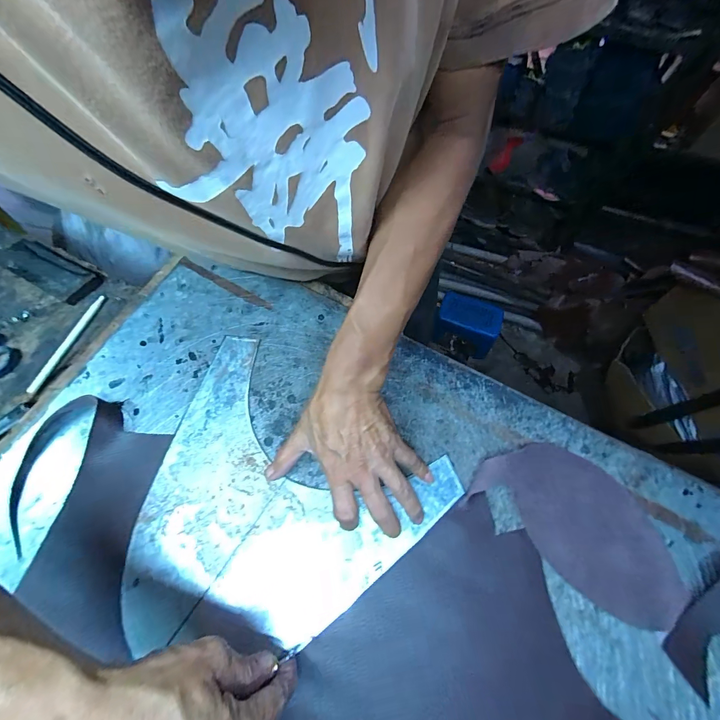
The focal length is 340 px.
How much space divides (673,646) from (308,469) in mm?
356

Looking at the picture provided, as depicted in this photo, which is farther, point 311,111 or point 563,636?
point 563,636

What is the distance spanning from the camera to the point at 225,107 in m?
0.169

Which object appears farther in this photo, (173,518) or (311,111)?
(173,518)

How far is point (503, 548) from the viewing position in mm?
329

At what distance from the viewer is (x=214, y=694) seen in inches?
7.96

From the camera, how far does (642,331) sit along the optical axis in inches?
49.54

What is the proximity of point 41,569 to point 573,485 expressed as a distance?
1.676 ft

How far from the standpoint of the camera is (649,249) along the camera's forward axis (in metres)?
1.251

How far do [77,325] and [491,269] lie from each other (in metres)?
1.527

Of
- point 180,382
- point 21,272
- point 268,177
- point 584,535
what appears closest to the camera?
point 268,177

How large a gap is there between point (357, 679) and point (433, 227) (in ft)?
1.292

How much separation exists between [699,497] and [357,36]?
0.485 metres

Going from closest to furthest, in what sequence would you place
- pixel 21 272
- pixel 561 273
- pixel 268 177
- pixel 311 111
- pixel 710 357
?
1. pixel 311 111
2. pixel 268 177
3. pixel 21 272
4. pixel 710 357
5. pixel 561 273

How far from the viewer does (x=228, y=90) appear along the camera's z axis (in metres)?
0.163

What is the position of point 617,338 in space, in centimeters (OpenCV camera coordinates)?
(100.5, -8.1, 134.4)

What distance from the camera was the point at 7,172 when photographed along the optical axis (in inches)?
7.07

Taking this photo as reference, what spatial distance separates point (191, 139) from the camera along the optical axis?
0.561ft

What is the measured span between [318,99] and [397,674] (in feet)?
1.460

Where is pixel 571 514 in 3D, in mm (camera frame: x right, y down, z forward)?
(208, 152, 337)

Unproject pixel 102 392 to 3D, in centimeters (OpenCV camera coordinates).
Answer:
(-28.9, 3.6, 38.1)

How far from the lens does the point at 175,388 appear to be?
0.387 meters

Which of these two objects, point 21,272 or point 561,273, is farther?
point 561,273
